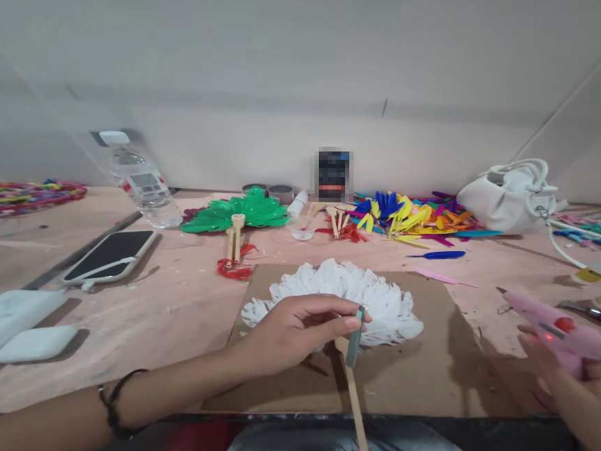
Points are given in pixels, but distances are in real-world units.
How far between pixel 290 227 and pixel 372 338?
321mm

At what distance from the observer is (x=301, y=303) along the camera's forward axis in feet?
0.680

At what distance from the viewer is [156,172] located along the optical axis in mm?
436

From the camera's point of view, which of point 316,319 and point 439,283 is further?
point 439,283

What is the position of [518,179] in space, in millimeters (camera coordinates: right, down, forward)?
(505, -143, 460)

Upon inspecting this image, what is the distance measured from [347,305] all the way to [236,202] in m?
0.442

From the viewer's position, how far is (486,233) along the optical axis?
1.494 ft

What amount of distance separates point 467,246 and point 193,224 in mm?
587

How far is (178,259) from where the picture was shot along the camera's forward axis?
1.376ft

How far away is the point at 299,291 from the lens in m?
0.326

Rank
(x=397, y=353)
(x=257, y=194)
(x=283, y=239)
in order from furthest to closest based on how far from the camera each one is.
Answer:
(x=257, y=194) > (x=283, y=239) > (x=397, y=353)

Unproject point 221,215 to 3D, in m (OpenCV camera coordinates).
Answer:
(-0.168, -0.027, 0.508)

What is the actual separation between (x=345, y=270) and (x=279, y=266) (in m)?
0.115

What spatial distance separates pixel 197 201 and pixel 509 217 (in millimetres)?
743

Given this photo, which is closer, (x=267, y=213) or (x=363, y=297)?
(x=363, y=297)

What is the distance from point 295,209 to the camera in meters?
0.550

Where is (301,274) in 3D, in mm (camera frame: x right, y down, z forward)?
(4, 107, 362)

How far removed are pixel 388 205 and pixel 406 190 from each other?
117mm

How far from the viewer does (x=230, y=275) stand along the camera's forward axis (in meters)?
0.377

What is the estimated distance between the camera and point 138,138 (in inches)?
22.40

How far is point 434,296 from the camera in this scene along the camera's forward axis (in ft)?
1.041

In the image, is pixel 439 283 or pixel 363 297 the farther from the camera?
pixel 439 283

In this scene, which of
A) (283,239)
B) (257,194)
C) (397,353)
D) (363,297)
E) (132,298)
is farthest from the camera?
(257,194)
